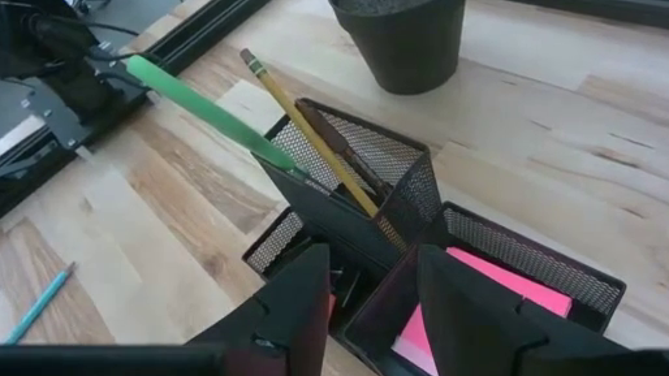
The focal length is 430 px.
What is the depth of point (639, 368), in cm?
3.9
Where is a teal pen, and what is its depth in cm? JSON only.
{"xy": [56, 284], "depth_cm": 39.0}
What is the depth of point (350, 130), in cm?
26.3
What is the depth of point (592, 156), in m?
0.306
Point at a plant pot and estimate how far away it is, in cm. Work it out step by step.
Location: (406, 39)
Endpoints: (340, 22), (461, 22)
Span in the image = 461 - 340 = 121 px
Physical span ≈ 10.0 cm
Distance from the camera = focal length · physical span / span in the image = 430 · 10.0 / 121 = 35.5 cm
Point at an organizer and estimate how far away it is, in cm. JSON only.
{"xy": [380, 236], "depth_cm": 23.4}
